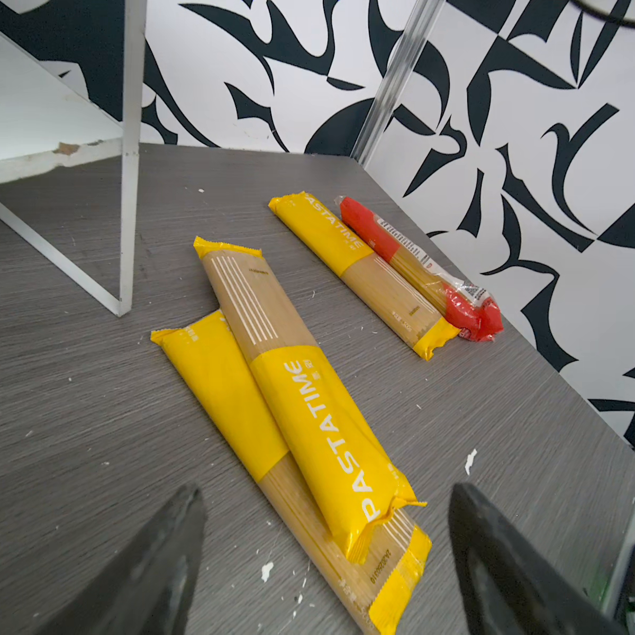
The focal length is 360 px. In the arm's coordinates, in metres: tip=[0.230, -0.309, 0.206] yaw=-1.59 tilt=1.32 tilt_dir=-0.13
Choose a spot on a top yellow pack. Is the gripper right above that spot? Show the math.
Top yellow pack: at (348, 256)
Going straight down, the gripper lands at: (196, 631)
Offset right in the picture ≈ 0.108 m
Offset up in the picture ≈ 0.368 m
Picture right, in the arm's axes = (cos(yaw), sin(yaw)) = (cos(-1.59), sin(-1.59)) = (-0.019, -1.000)
Picture up, in the arm's axes = (-sin(yaw), cos(yaw)) = (1.000, -0.019)
Move = offset right * picture right + offset up * picture up = 0.108 * (-0.019, -1.000) + 0.368 * (1.000, -0.019) = (0.366, -0.115) m
Goal = tip + move = (0.230, -0.309) + (0.366, -0.115) = (0.596, -0.424) m
Length of the move = sqrt(0.366^2 + (-0.115)^2) = 0.384 m
Lined up (within 0.02 m)? 0.384 >= 0.02, so no
